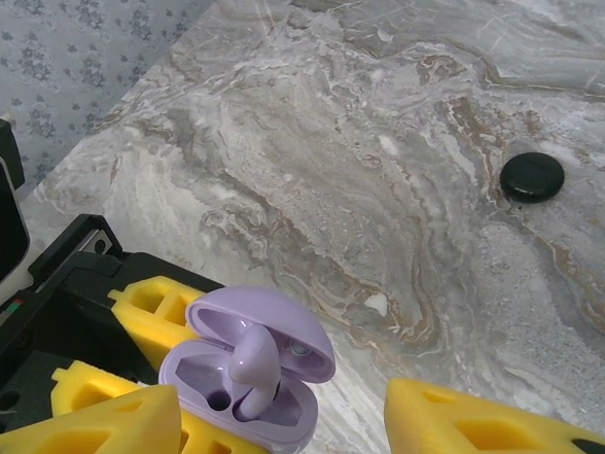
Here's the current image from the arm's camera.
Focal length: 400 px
Align with the black puck @ (533, 175): left or right? Tell me briefly. Looks like right.
How far forward until the jaws are level with the black puck @ (533, 175)? Tell me briefly. About 0.270 m along the axis.
The lilac earbud @ (253, 365) — how far ahead of the fingertips along the approach axis? Tell me briefly. Estimated 0.014 m.
